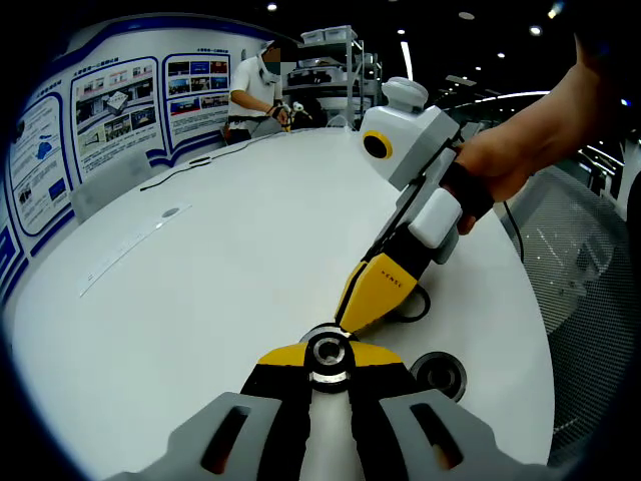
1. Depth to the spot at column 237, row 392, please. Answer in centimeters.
10.8 cm
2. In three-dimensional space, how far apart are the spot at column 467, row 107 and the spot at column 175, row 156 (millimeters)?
5495 mm
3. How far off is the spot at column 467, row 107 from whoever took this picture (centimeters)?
321.9 cm
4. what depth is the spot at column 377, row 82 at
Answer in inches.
99.4 in
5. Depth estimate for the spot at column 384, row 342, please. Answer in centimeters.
14.1 cm
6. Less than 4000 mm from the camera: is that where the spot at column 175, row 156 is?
yes
